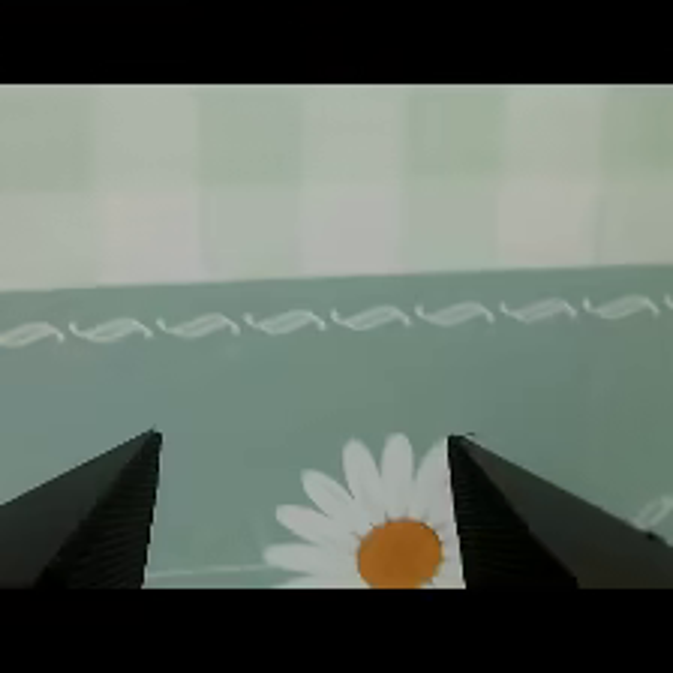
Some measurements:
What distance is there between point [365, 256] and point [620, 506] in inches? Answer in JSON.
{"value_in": 6.5}
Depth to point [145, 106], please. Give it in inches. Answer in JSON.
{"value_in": 10.8}
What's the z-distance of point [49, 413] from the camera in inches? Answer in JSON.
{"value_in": 11.6}
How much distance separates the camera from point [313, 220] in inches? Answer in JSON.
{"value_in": 11.3}
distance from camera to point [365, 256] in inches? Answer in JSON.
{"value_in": 11.5}
